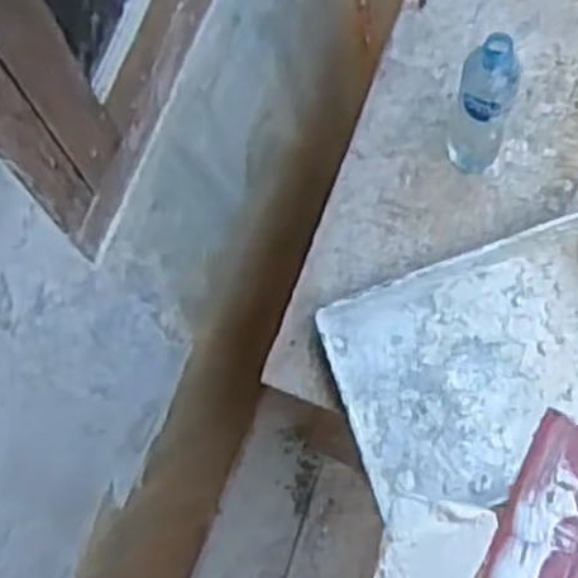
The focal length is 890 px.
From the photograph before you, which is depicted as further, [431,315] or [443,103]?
[443,103]

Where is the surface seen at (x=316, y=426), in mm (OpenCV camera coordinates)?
(48, 238, 1533)

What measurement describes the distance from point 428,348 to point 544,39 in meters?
0.465

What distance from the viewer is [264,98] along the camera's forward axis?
1.175 meters

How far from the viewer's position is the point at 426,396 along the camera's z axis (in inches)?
39.88

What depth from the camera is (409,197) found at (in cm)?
111.6

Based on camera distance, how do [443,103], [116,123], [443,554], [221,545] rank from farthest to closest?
1. [221,545]
2. [443,103]
3. [116,123]
4. [443,554]

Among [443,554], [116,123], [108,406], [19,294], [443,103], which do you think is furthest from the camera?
[443,103]

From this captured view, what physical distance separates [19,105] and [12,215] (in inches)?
3.30

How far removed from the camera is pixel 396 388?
3.330 feet

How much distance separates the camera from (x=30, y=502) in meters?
0.851

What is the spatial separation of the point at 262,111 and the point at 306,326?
30.5 centimetres

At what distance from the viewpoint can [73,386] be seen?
2.916 ft

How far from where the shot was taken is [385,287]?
1036 mm

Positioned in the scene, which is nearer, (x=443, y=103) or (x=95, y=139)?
(x=95, y=139)

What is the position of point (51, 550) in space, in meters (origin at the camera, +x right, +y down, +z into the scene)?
(-0.238, 0.265, 0.920)

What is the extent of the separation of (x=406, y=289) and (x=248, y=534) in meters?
0.659

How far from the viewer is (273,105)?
120.9cm

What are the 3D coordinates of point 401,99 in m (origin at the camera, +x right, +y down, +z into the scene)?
(0.146, -0.243, 1.162)

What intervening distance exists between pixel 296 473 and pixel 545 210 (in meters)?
0.667

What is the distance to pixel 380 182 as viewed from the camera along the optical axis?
3.682 feet

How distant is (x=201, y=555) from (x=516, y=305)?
736 mm

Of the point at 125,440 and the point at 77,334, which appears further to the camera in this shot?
the point at 125,440
